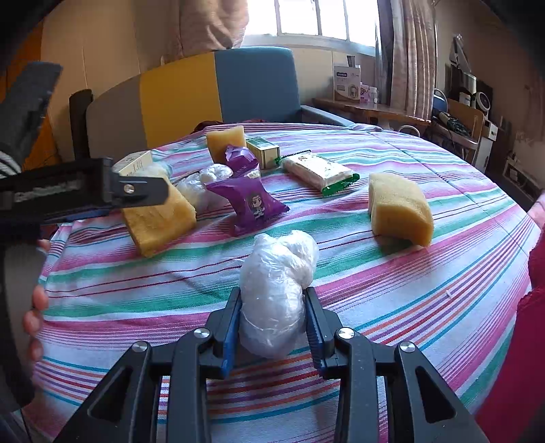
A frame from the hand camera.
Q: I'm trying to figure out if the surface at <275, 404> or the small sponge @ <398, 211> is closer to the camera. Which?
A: The surface at <275, 404>
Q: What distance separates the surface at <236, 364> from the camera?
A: About 97 millimeters
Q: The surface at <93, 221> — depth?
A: About 213 millimeters
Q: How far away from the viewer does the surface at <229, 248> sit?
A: About 166 millimeters
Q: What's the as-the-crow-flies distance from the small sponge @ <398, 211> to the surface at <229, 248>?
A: About 138 millimeters
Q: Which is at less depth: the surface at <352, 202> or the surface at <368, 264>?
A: The surface at <368, 264>
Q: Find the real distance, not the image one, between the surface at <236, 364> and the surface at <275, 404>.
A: About 31 millimeters
